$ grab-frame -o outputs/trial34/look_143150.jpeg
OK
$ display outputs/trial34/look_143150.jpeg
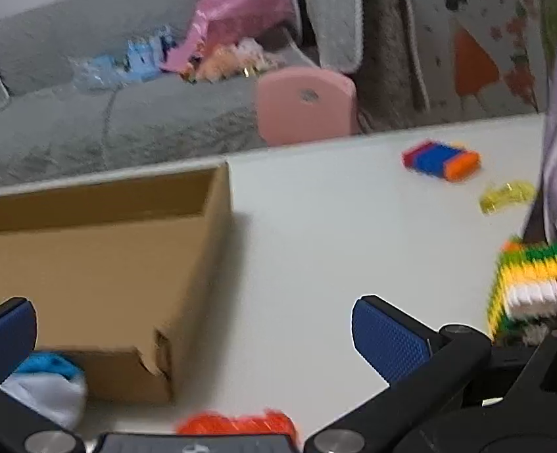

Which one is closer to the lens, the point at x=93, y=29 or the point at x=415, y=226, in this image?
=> point at x=415, y=226
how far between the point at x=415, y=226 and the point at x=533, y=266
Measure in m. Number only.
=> 0.157
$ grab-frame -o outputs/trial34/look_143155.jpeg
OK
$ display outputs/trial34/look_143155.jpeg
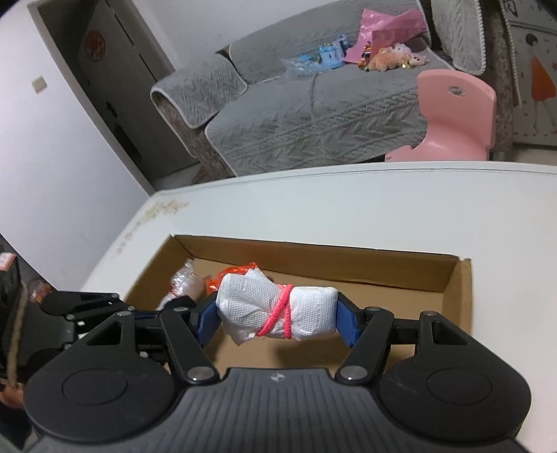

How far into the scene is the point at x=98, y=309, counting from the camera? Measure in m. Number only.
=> 0.191
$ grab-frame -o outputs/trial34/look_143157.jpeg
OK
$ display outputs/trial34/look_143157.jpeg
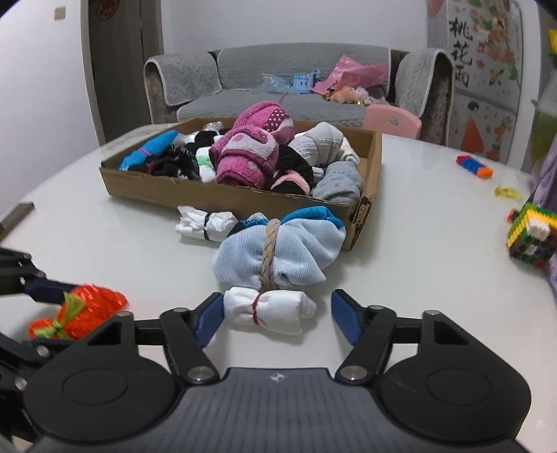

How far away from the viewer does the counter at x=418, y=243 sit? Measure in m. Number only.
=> 0.205
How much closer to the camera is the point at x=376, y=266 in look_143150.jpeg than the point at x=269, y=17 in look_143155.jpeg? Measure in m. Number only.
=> 0.765
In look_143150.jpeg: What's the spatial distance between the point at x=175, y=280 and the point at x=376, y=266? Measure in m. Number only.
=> 0.148
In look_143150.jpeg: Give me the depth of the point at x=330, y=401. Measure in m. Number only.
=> 0.247
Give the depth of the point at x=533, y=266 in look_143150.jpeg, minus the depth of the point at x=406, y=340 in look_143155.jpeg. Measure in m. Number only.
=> 0.144
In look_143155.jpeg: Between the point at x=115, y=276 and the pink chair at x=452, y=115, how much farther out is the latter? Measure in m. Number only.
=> 0.083
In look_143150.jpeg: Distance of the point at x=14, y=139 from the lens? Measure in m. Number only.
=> 1.187
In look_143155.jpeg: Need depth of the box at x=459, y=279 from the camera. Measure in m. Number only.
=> 0.132
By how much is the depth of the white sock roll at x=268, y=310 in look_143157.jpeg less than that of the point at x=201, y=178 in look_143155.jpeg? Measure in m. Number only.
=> 1.666
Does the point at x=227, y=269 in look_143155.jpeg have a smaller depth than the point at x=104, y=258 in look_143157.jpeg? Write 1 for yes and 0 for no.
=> 0
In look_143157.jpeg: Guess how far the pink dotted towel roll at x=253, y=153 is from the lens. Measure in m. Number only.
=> 0.234
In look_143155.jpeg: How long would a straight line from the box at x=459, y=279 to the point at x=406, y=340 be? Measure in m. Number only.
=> 0.082
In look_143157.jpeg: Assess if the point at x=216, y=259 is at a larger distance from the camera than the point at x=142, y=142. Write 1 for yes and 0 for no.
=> 0
